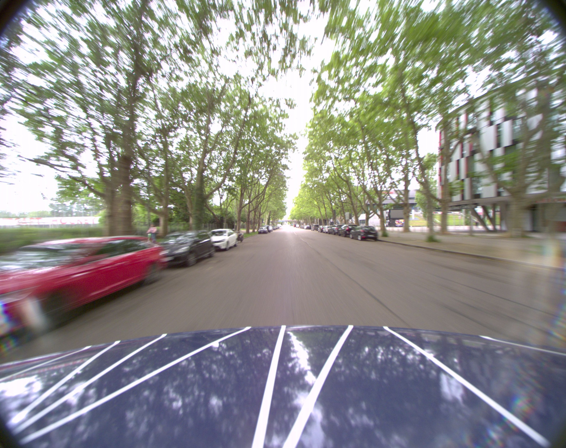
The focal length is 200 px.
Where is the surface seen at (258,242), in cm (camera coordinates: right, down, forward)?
(-263, 161, 2033)

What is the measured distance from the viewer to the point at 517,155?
17.8 metres

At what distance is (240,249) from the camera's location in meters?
14.5

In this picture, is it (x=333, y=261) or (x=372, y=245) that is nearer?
(x=333, y=261)

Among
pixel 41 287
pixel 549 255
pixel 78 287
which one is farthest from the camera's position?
pixel 549 255

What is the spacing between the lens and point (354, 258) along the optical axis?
33.3 ft

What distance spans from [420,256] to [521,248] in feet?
22.7

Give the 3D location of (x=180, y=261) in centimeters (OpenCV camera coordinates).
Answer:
(-402, 137, 775)

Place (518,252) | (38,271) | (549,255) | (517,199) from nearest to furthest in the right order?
1. (38,271)
2. (549,255)
3. (518,252)
4. (517,199)

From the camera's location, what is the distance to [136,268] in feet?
17.0

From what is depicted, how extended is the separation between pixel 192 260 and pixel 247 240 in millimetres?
15431

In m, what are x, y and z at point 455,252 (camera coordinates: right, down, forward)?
(10.28, 1.55, 11.90)

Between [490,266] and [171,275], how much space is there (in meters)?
13.1

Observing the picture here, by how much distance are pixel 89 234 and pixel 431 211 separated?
28.8 meters

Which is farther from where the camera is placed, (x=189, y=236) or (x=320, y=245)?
(x=320, y=245)

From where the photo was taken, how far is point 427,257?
432 inches

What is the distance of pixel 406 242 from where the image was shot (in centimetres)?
1785

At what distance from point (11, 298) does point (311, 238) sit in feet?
76.0

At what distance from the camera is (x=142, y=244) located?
19.4ft

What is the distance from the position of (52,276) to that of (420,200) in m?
69.4

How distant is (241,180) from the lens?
84.9 ft

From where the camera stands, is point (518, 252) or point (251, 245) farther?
point (251, 245)

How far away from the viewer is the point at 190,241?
10.6 m
